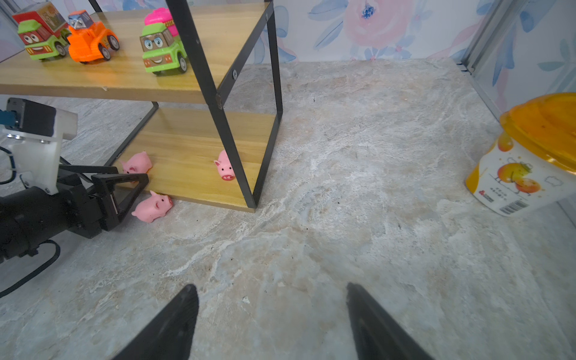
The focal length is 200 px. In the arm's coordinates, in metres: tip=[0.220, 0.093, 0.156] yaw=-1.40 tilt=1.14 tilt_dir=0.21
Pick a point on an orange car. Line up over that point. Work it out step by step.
Orange car: at (91, 39)
Spot straight below the gripper: (285, 324)
Error right in the picture: about -0.168 m
Error up in the picture: about 0.204 m
Picture right, in the arm's axes = (cos(yaw), sin(yaw)) = (cos(-1.40), sin(-1.40)) = (0.170, -0.985)
Picture up, in the arm's axes = (-sin(yaw), cos(yaw)) = (0.985, 0.170)
Move = error right * picture right + error up * picture up = -0.168 * (0.170, -0.985) + 0.204 * (0.985, 0.170) = (0.172, 0.200) m
Goal = tip + move = (0.220, 0.093) + (0.172, 0.200) = (0.392, 0.293) m
Length of the move = sqrt(0.172^2 + 0.200^2) = 0.264 m
Already lined up (within 0.02 m)? 0.264 >= 0.02, so no
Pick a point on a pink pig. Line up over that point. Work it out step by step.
Pink pig: at (154, 206)
Spot straight below the gripper: (285, 324)
Error right in the picture: about -0.174 m
Error up in the picture: about 0.131 m
Picture right, in the arm's axes = (cos(yaw), sin(yaw)) = (cos(-1.40), sin(-1.40)) = (0.170, -0.985)
Picture up, in the arm's axes = (-sin(yaw), cos(yaw)) = (0.985, 0.170)
Move = error right * picture right + error up * picture up = -0.174 * (0.170, -0.985) + 0.131 * (0.985, 0.170) = (0.099, 0.194) m
Goal = tip + move = (0.220, 0.093) + (0.099, 0.194) = (0.319, 0.287) m
Length of the move = sqrt(0.099^2 + 0.194^2) = 0.218 m
Already lined up (within 0.02 m)? 0.218 >= 0.02, so no
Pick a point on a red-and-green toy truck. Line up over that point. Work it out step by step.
Red-and-green toy truck: at (43, 26)
Spot straight below the gripper: (285, 324)
Error right in the picture: about -0.229 m
Error up in the picture: about 0.230 m
Picture right, in the arm's axes = (cos(yaw), sin(yaw)) = (cos(-1.40), sin(-1.40)) = (0.170, -0.985)
Picture up, in the arm's axes = (-sin(yaw), cos(yaw)) = (0.985, 0.170)
Move = error right * picture right + error up * picture up = -0.229 * (0.170, -0.985) + 0.230 * (0.985, 0.170) = (0.188, 0.265) m
Goal = tip + move = (0.220, 0.093) + (0.188, 0.265) = (0.408, 0.358) m
Length of the move = sqrt(0.188^2 + 0.265^2) = 0.325 m
Already lined up (within 0.02 m)? 0.325 >= 0.02, so no
